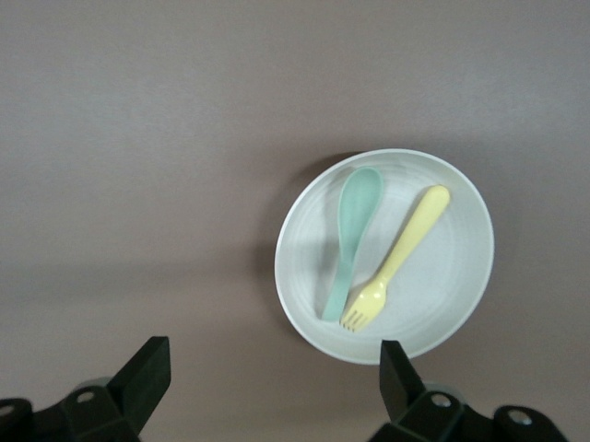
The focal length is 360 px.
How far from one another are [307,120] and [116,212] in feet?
0.588

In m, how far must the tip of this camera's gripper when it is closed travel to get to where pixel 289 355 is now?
0.199

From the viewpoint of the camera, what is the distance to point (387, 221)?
13.02 inches

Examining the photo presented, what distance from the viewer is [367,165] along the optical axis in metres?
0.309

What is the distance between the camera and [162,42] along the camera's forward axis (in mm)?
276

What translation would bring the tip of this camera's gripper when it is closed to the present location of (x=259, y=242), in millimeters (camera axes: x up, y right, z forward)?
(46, -24, 158)

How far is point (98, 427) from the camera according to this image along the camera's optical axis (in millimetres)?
86

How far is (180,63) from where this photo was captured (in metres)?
0.281

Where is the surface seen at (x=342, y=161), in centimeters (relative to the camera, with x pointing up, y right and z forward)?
(5.1, 3.6, 28.9)

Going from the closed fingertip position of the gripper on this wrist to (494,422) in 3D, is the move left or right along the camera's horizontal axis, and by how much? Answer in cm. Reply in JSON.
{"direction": "right", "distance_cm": 6.5}

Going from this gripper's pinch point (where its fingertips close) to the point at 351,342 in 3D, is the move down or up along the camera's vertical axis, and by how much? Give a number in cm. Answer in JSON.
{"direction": "down", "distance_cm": 5.1}

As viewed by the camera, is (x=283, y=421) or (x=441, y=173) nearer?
(x=441, y=173)

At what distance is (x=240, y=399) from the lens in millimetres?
355

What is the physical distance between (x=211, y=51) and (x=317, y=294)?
0.228m

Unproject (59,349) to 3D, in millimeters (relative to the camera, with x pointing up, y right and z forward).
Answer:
(-113, -217, 322)

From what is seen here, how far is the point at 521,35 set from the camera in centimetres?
30.7

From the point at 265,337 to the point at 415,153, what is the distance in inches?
8.55

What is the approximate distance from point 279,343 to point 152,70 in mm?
266

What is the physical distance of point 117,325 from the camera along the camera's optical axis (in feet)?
1.059

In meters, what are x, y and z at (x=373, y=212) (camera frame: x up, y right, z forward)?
(0.011, 0.066, 0.312)

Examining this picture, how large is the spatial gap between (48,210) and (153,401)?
0.234 meters

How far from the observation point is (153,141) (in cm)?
29.1

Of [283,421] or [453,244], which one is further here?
[283,421]

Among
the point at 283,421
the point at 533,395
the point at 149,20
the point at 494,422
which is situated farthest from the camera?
the point at 533,395

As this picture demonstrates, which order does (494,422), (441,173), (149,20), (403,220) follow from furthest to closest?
(403,220), (441,173), (149,20), (494,422)

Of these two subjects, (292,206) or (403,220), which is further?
(403,220)

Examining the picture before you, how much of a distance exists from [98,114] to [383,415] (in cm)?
39.8
